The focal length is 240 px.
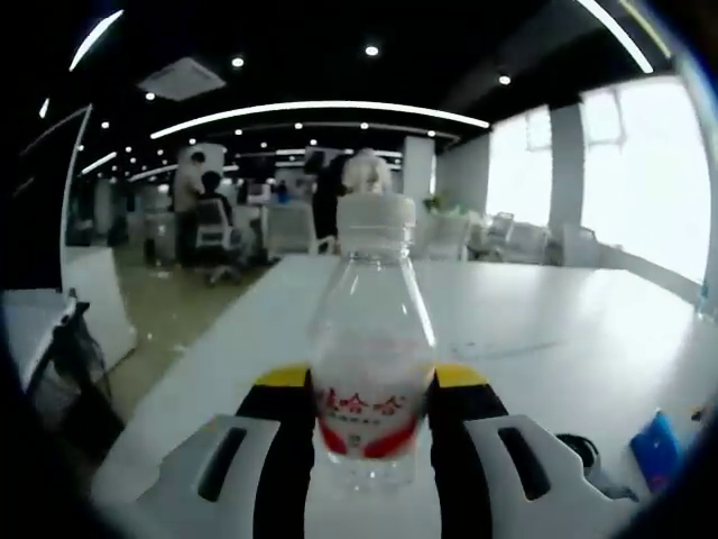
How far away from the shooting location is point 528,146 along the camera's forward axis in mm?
2639

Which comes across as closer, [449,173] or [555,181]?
[555,181]

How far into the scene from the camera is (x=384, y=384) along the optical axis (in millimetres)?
73

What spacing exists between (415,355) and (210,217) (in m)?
2.68

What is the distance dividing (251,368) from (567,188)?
3.25m

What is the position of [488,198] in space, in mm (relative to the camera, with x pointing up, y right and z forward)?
(1204, 2215, 3878)

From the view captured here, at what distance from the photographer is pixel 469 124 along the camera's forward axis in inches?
161.02

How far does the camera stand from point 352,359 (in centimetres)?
7.4

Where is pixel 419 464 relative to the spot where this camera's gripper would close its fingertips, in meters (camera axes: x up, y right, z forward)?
(-0.144, 0.052, 0.042)

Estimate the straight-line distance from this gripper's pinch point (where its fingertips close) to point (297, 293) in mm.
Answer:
464

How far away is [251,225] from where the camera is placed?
9.932 feet

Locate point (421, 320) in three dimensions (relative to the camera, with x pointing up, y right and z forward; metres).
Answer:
(-0.020, 0.019, 0.082)

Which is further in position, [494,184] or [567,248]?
[494,184]

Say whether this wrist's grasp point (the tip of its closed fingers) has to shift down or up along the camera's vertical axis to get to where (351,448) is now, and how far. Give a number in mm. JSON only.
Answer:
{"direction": "down", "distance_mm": 29}

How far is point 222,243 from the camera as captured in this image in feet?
7.20

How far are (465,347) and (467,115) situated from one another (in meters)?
4.74

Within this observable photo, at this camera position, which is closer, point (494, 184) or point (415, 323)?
point (415, 323)

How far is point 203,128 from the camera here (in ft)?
11.66

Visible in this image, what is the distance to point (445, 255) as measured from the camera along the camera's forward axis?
2.13 m

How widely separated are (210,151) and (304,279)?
15.175 feet

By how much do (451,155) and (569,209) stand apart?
398.4 centimetres

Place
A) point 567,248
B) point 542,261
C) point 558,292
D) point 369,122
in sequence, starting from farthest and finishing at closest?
point 369,122 > point 542,261 > point 567,248 > point 558,292

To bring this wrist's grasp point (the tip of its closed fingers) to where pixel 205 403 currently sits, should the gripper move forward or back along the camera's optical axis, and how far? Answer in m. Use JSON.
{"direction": "forward", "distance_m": 0.077}

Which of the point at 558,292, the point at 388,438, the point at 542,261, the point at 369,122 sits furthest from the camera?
the point at 369,122

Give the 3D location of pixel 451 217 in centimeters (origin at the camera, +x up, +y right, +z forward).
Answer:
(41.6, 74.7, 202.3)

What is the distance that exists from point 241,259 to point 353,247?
10.431 feet

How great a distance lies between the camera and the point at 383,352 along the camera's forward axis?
74 millimetres
